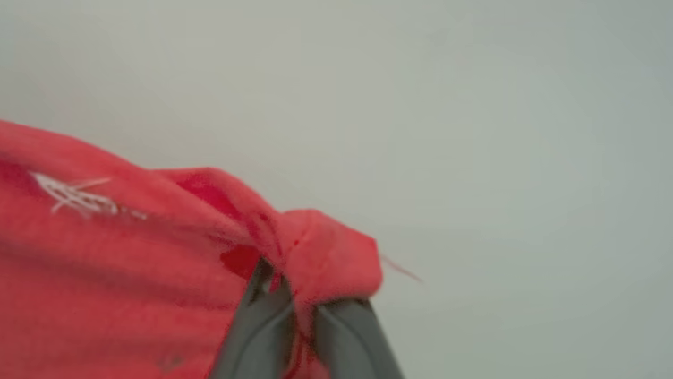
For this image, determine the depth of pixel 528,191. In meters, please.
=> 0.364 m, roughly.
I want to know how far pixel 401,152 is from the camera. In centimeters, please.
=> About 36.6 cm from the camera.
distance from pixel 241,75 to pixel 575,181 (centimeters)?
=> About 27.8 cm.
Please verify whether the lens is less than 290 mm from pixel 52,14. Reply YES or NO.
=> NO
